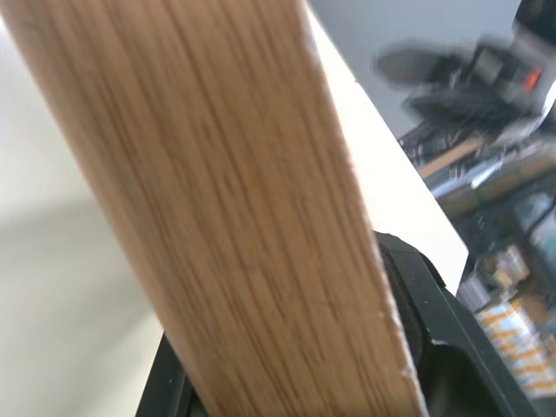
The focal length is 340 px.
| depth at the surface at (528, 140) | 233 mm. |
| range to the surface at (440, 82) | 232 mm. |
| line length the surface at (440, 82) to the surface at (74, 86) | 239 mm. |
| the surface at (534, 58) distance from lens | 208 mm. |
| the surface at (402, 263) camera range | 71 mm. |
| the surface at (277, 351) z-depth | 57 mm. |
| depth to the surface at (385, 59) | 241 mm. |
